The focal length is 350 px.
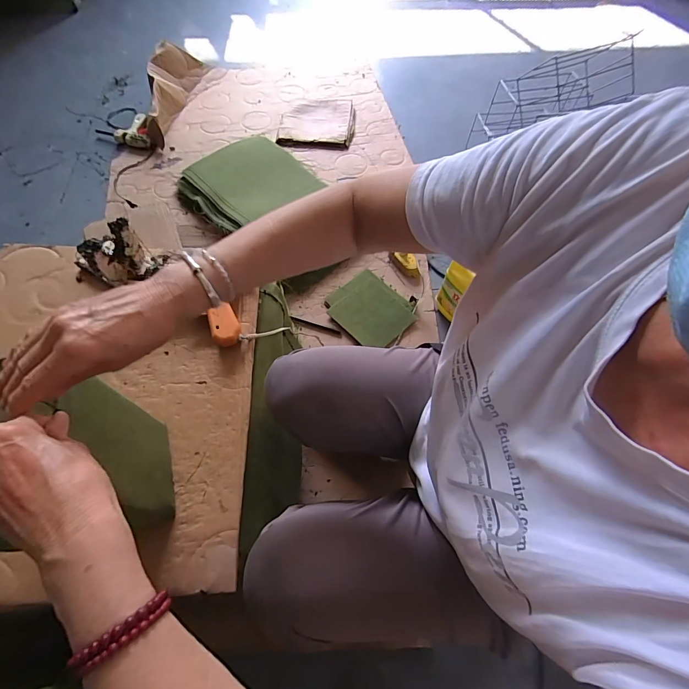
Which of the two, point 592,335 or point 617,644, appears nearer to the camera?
point 617,644

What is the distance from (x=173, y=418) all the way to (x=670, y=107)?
2.048 ft

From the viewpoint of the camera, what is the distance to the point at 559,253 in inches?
9.25

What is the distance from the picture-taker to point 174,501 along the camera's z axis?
0.499 metres

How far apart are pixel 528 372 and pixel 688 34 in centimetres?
259.5

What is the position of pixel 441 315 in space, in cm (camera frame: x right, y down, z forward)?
(28.3, -8.4, 102.6)

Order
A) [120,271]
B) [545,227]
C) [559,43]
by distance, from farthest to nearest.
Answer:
1. [559,43]
2. [120,271]
3. [545,227]

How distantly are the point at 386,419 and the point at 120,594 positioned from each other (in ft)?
1.080

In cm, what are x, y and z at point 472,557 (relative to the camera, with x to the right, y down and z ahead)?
(10.6, 17.5, 28.9)

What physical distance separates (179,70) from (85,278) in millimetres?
1277

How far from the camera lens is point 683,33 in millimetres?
1709

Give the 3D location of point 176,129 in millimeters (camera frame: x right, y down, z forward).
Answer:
(-652, -836, 1370)

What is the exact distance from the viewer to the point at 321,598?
0.339 meters

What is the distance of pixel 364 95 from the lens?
148.1 cm

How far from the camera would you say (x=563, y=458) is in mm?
229

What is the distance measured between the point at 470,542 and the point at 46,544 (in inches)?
11.56

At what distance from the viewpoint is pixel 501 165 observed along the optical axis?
0.259 m

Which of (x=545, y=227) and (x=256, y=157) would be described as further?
(x=256, y=157)

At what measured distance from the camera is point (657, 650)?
15.5 centimetres

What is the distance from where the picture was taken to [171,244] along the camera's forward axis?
1093 mm

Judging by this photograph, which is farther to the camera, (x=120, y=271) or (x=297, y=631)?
(x=120, y=271)

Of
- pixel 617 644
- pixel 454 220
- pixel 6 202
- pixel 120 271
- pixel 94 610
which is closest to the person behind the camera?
pixel 617 644

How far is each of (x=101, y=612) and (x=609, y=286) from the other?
344 mm
